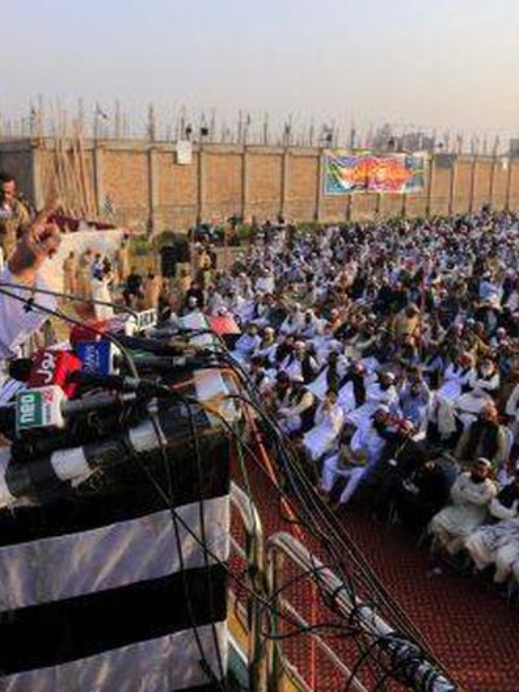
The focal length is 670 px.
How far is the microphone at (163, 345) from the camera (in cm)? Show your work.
Edge pixels: (118, 341), (212, 350)
Physical size across the view ≈ 26.7 cm
Size in pixels = √((212 - 118)² + (350 - 341)²) = 94 px
Distance from the camera = focal length · physical size / size in pixels = 670 · 26.7 / 94 = 190.3 cm
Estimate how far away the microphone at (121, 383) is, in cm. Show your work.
Edge pixels: (71, 379), (169, 387)
Physical size across the view ≈ 23.1 cm
Size in pixels = √((169 - 71)² + (387 - 379)²) = 98 px
Distance from the camera = focal length · physical size / size in pixels = 670 · 23.1 / 98 = 157.9 cm
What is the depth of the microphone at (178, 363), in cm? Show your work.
Edge pixels: (131, 361), (216, 361)
Physical size across the view ≈ 23.4 cm
Size in pixels = 216 - 131 = 85 px
Distance from the camera = focal length · physical size / size in pixels = 670 · 23.4 / 85 = 184.4 cm
